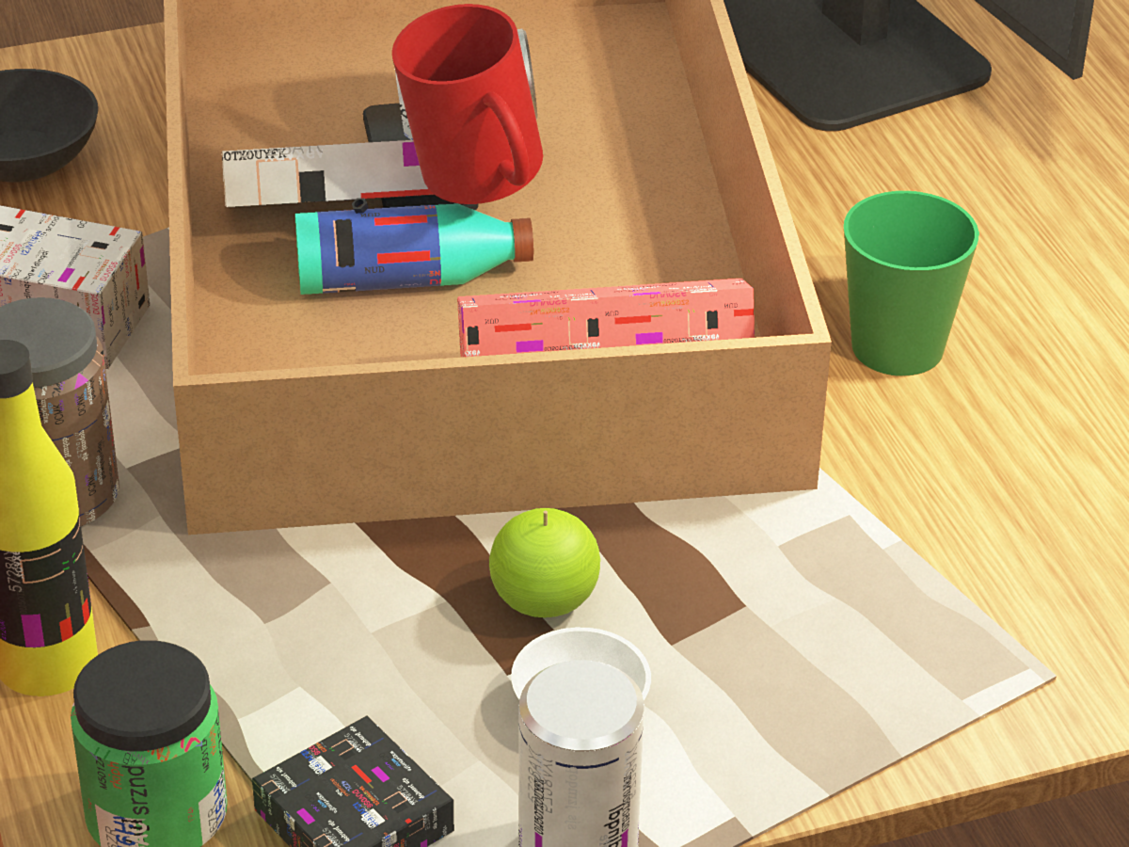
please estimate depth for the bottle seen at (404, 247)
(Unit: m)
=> Approximately 1.89 m.
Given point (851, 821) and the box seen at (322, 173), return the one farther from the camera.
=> The box seen at (322, 173).
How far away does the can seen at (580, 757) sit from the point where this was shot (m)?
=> Approximately 1.44 m.
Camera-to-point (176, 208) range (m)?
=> Approximately 1.80 m.
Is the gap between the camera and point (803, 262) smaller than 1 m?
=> No.
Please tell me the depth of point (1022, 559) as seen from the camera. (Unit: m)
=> Approximately 1.73 m.
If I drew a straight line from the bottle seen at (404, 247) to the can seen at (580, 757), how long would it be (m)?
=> Approximately 0.55 m.
